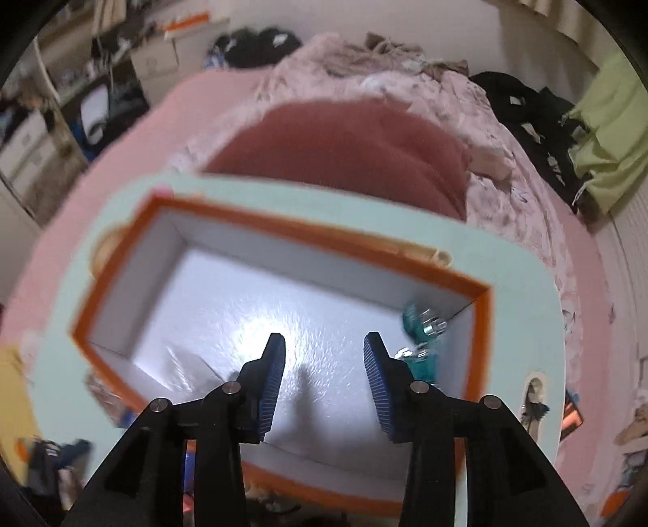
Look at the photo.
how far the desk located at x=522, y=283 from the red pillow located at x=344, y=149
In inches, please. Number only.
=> 9.2
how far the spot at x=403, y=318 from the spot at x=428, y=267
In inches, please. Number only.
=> 2.3
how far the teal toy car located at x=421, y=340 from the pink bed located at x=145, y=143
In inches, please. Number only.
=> 35.2
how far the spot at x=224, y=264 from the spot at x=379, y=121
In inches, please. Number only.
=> 9.7
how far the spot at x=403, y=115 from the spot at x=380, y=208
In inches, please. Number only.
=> 6.8
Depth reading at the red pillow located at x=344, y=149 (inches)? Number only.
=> 9.5
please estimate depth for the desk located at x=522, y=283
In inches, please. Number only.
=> 7.6
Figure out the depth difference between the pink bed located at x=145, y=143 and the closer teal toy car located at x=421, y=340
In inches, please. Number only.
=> 15.6
